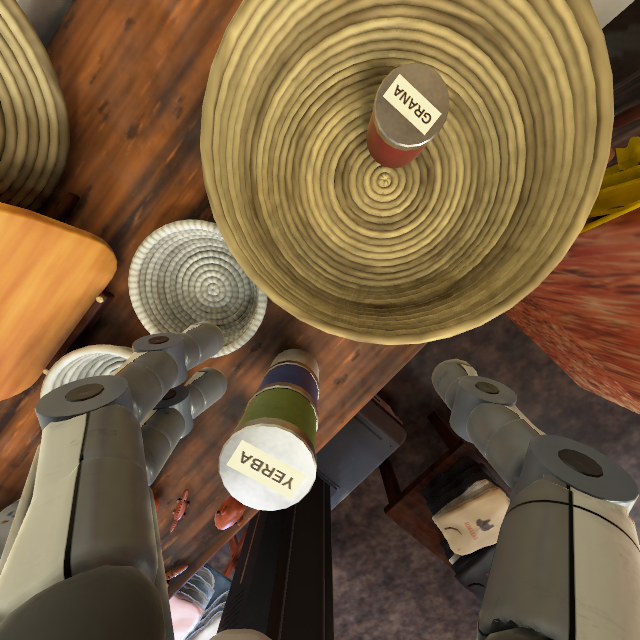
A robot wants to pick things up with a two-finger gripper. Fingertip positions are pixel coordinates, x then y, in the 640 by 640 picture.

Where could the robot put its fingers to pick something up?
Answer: [[363, 100], [440, 146]]

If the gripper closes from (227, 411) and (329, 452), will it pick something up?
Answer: Yes

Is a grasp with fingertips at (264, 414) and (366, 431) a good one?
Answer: No

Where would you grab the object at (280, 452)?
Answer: [[219, 426], [329, 456]]

